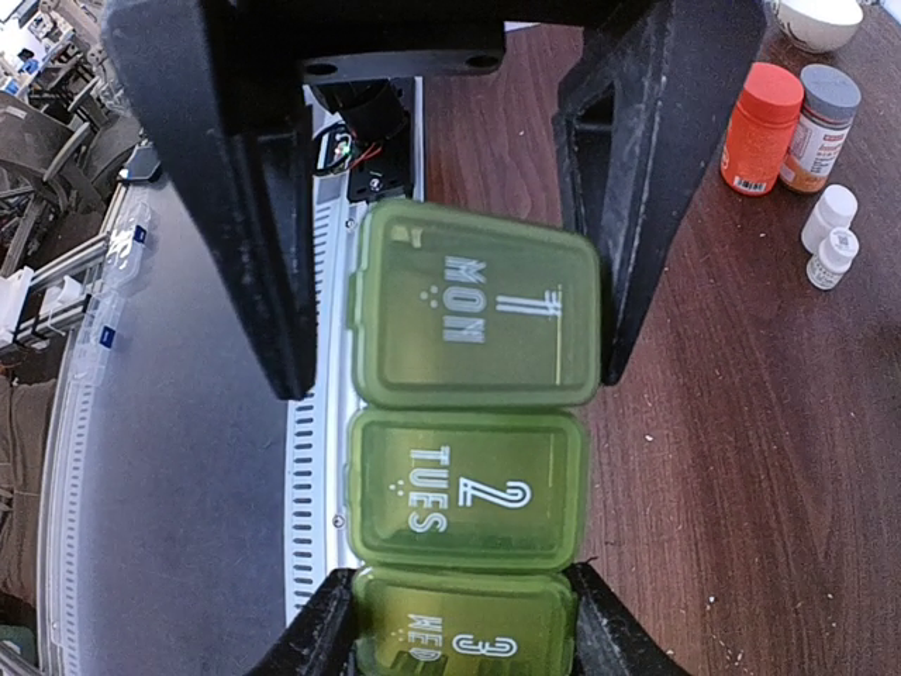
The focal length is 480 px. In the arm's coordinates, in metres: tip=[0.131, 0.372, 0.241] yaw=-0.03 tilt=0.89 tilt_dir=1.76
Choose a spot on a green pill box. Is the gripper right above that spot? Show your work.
Green pill box: at (476, 309)
Where the gripper would land: (465, 590)
Gap right in the picture ≈ 0.014 m
Gap up in the picture ≈ 0.041 m
Picture right, in the arm's axes = (cos(yaw), sin(yaw)) = (cos(-0.03), sin(-0.03)) = (1.000, -0.030)
Picture up, in the arm's axes = (-sin(yaw), cos(yaw)) = (0.030, 1.000)
Move = gap right × picture right + gap up × picture up = 0.014 × (1.000, -0.030) + 0.041 × (0.030, 1.000) = (0.015, 0.041) m
Target = tip + move = (0.131, 0.372) + (0.015, 0.041) = (0.146, 0.413) m
Length of the move = √(0.015² + 0.041²) = 0.044 m
Lined up (within 0.02 m)? 0.044 ≥ 0.02, so no
